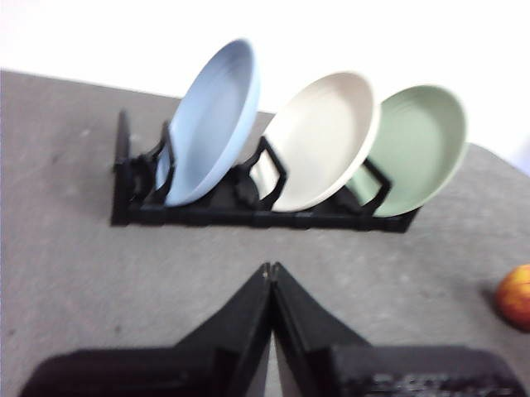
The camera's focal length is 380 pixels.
end effector advance needed to reach the black plate rack at (233, 203) (metres): 0.340
forward gap from the fingertips along the gripper's axis to the blue plate at (212, 121) (metres): 0.345
the black plate rack at (233, 203) offset from gripper (L/R) (metres): left 0.049
the blue plate at (212, 121) left/right from fingers (metres): left 0.071
